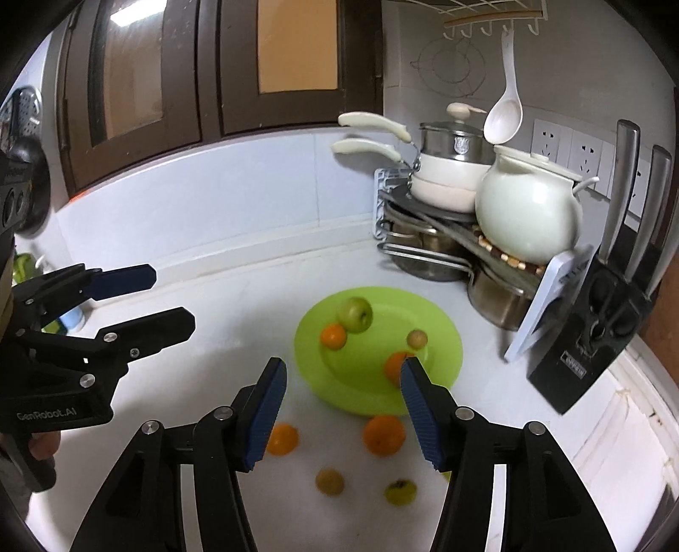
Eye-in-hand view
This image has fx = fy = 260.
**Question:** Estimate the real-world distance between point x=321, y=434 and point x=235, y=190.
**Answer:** 43.4 cm

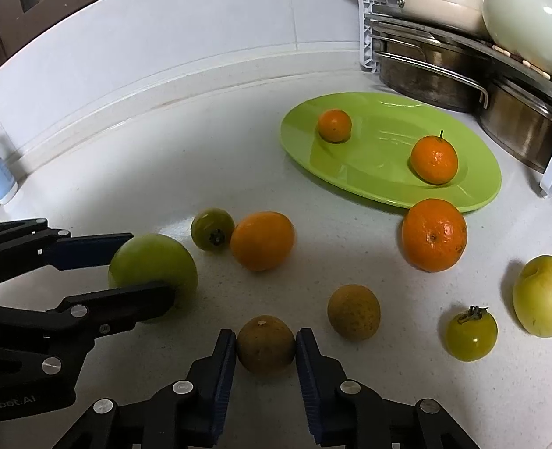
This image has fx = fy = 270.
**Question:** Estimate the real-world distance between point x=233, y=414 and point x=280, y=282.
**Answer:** 7.9 cm

